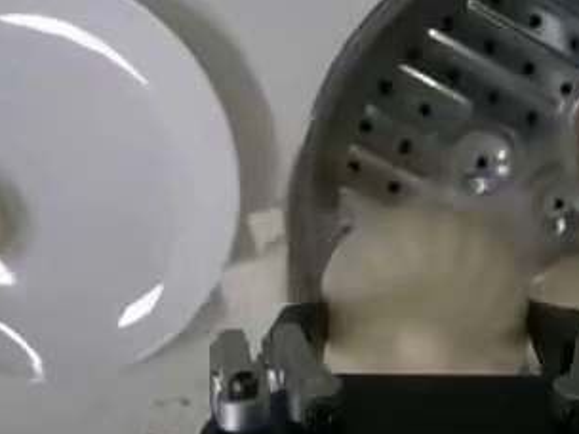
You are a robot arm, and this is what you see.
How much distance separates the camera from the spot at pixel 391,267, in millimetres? Approx. 223 millimetres.
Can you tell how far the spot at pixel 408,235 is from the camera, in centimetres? Approx. 22.4 centimetres.
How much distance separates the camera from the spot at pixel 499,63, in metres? Approx. 0.316 metres.
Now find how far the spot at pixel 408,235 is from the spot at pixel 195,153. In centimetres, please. Approx. 28.7 centimetres.
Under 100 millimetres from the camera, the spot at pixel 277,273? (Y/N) N.
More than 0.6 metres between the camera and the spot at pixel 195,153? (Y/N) N.
